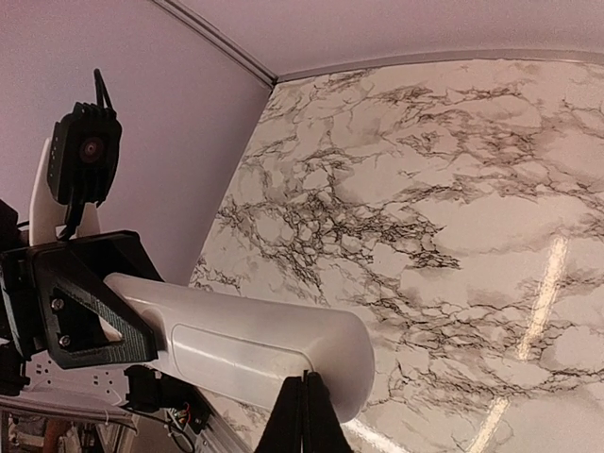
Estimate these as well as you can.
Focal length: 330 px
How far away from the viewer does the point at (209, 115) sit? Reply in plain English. Around 751 mm.
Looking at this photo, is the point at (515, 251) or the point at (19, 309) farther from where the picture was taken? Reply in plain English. Farther: the point at (515, 251)
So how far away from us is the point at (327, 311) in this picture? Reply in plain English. Depth: 105 mm.
